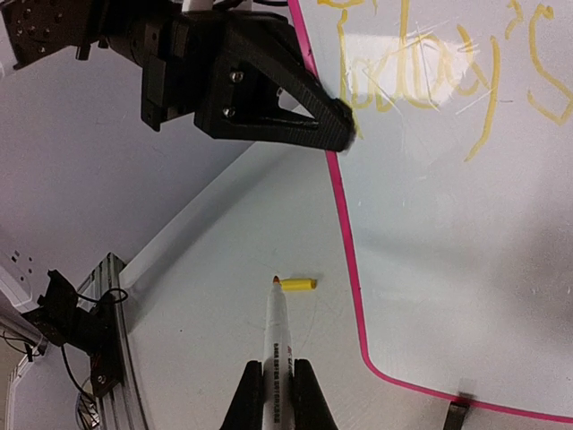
**Tell me the distance between the camera and pixel x=84, y=394. Measure in millimeters. Tell me briefly.**
The camera is 373 mm from pixel x=84, y=394.

**Estimate the depth separation of the cap located at x=300, y=285 relative to the whiteboard located at x=448, y=269. Measure in millimeters. Tell me briefly.**
The cap located at x=300, y=285 is 186 mm farther back.

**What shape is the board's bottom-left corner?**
The board's bottom-left corner is rounded.

**Taking depth into account, what's the distance between the marker located at x=277, y=322 and the whiteboard located at x=448, y=269? Measure in millimeters. Tell me briefly.**
Looks like 91 mm.

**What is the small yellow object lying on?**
The white table surface

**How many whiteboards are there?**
One

